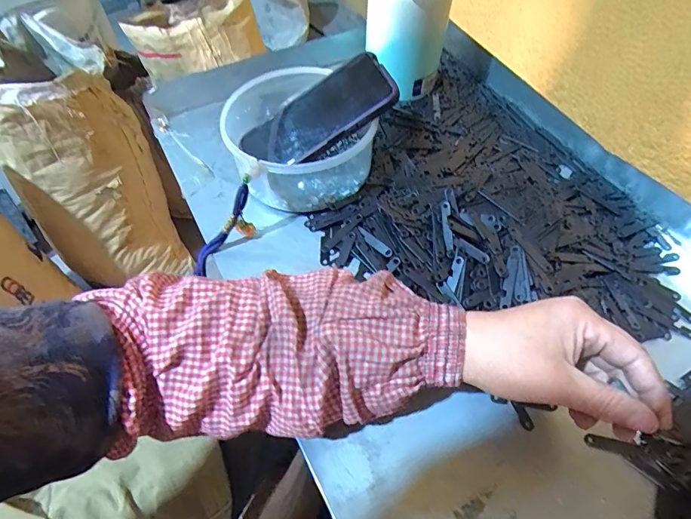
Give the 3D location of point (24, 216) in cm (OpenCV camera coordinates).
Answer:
(-101.7, -13.5, 136.5)

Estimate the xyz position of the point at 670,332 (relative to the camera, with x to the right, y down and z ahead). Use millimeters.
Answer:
(275, 62, 364)

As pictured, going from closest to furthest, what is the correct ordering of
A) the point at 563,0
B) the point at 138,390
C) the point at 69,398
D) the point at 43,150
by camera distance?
1. the point at 69,398
2. the point at 138,390
3. the point at 43,150
4. the point at 563,0

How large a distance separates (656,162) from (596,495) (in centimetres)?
113.1

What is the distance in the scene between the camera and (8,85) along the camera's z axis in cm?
79.9

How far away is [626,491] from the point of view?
29.7 cm

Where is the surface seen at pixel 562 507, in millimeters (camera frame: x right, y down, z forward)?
(147, 168, 292)

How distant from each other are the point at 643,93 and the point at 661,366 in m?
1.04

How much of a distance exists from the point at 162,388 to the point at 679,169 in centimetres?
129.0

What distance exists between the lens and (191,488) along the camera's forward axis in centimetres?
44.6

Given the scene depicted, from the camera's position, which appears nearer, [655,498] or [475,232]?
[655,498]

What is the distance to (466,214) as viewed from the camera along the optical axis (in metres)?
0.40

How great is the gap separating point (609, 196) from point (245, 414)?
0.41 metres

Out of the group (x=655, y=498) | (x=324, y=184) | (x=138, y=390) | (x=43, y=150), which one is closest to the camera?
(x=138, y=390)

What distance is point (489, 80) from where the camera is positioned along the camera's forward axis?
539 millimetres

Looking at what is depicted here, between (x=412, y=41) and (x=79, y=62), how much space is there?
0.90 metres

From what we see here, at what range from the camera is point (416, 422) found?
0.32 meters

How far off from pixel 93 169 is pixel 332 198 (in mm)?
795

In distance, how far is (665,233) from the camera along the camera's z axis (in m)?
0.42

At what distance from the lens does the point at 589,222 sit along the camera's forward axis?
0.41 m

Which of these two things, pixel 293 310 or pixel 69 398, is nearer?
pixel 69 398

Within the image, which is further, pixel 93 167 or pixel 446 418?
pixel 93 167

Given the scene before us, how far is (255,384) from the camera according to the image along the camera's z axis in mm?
278
